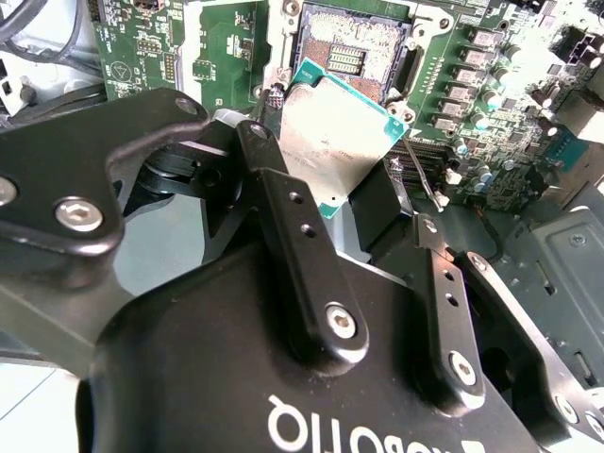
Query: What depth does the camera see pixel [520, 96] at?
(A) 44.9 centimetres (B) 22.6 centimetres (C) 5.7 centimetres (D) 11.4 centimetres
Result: (B) 22.6 centimetres
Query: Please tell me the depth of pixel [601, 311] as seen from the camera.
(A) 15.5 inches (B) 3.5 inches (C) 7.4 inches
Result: (C) 7.4 inches
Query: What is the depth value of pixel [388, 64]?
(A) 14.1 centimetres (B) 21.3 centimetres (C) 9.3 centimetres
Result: (B) 21.3 centimetres
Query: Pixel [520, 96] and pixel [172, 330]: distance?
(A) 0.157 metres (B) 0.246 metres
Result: (B) 0.246 metres
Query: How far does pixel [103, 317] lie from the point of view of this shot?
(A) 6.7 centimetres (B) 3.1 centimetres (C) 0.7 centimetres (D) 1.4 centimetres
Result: (A) 6.7 centimetres
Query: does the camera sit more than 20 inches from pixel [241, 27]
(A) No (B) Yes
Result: (A) No
